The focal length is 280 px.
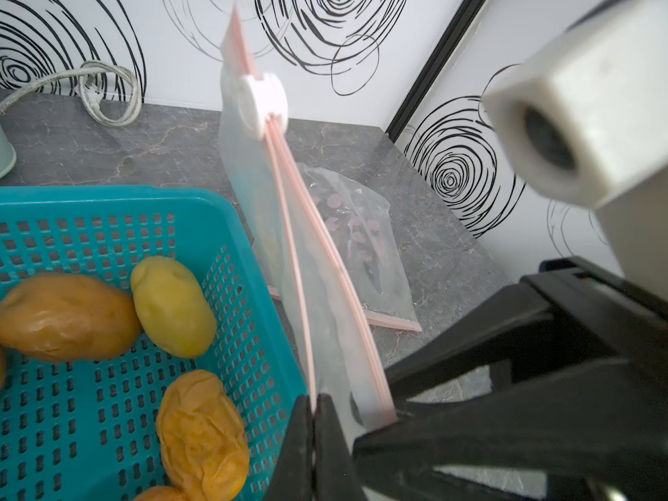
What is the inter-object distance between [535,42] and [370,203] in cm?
44.0

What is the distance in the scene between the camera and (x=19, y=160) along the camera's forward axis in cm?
29.1

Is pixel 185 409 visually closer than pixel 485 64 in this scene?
Yes

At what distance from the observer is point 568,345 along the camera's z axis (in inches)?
4.02

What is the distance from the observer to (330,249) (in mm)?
82

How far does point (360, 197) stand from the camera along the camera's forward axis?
1.744 ft

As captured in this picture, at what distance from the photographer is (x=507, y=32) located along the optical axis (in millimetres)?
617

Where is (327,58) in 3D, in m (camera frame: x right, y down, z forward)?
(-0.017, -0.363, 0.571)

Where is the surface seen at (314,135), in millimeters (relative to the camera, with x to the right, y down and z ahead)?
(-47, -236, 615)

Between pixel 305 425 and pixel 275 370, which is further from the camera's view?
pixel 275 370

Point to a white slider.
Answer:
(264, 104)

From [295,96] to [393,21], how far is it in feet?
0.80

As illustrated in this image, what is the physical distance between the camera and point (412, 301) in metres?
0.43

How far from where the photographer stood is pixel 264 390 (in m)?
0.20

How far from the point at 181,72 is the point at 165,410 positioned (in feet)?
1.57

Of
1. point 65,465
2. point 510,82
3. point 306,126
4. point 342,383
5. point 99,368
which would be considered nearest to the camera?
point 510,82

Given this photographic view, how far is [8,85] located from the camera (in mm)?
340

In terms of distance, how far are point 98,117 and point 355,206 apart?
403 millimetres

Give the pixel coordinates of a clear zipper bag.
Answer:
(303, 243)
